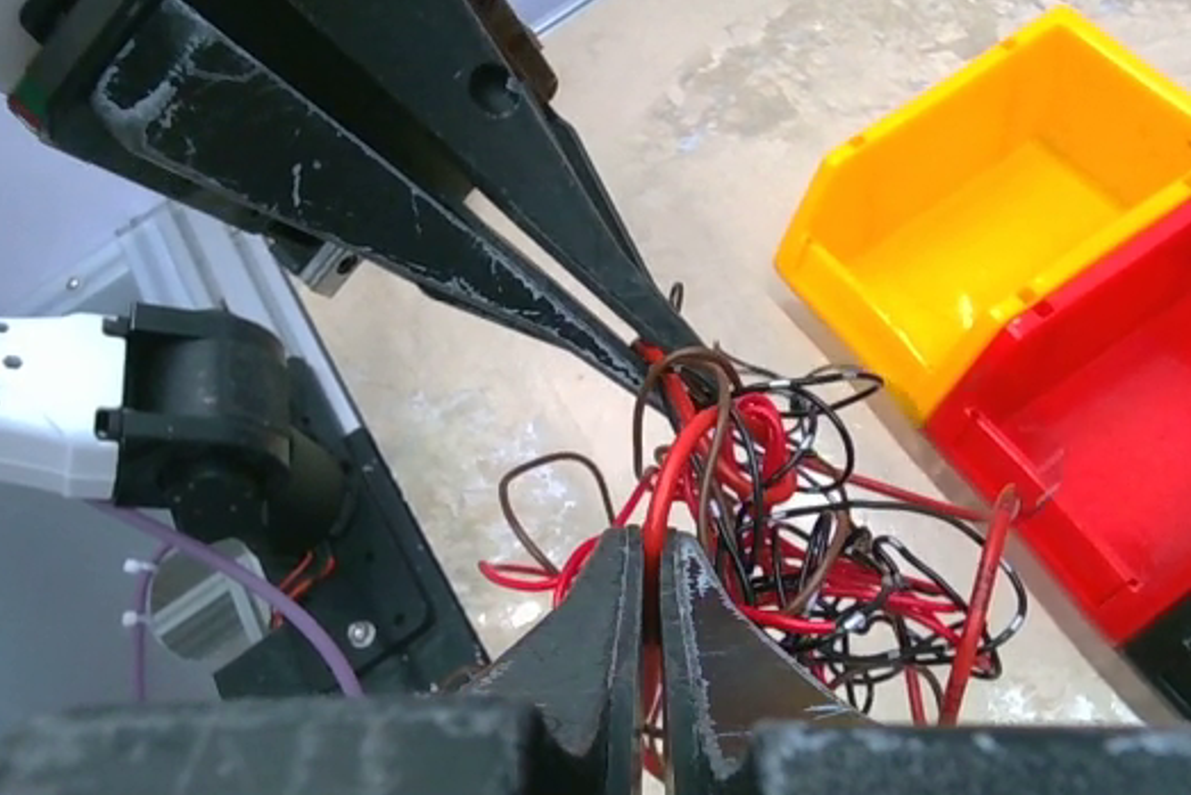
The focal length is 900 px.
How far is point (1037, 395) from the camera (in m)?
0.425
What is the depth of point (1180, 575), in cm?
32.7
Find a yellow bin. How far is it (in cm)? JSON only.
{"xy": [1012, 176], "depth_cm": 48.2}
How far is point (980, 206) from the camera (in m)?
0.479
